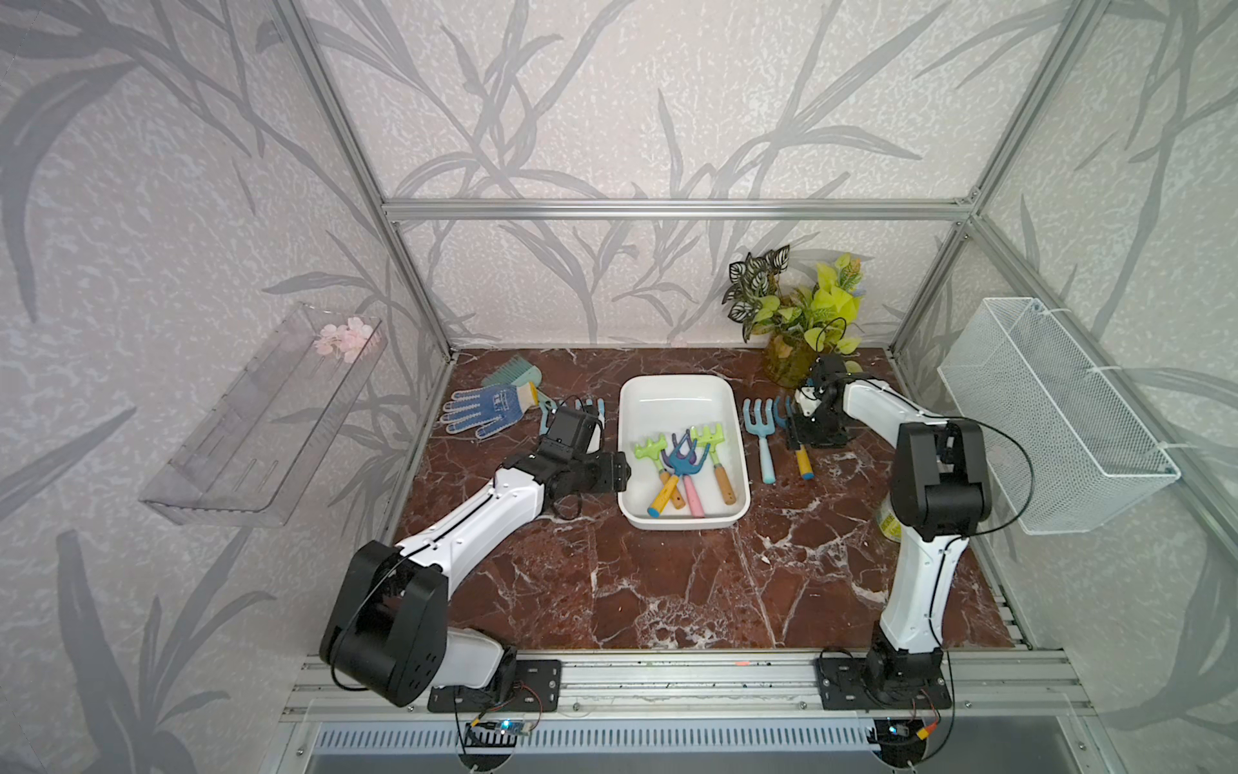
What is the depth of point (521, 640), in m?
0.80
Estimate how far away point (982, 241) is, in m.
0.95
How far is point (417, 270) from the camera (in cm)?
106.8
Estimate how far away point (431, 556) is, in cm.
45.6
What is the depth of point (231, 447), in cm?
64.9
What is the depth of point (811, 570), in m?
0.87
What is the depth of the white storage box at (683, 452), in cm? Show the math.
Actual size ~ 34.7 cm
Opposite edges: (683, 373), (683, 531)
Apparent size = 531 - 373 = 158 px
Focal length ~ 470 px
Depth = focal length * actual size / apparent size = 470 * 34.7 / 158 = 103.2 cm
